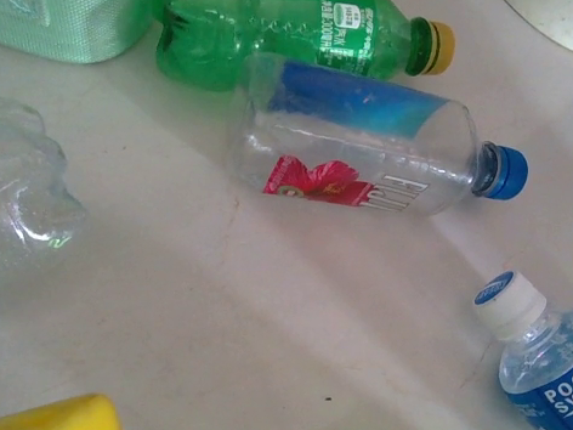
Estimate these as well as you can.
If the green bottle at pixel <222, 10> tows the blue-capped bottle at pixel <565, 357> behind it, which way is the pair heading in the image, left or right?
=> left
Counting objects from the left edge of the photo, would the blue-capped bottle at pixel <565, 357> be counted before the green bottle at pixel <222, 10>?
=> no
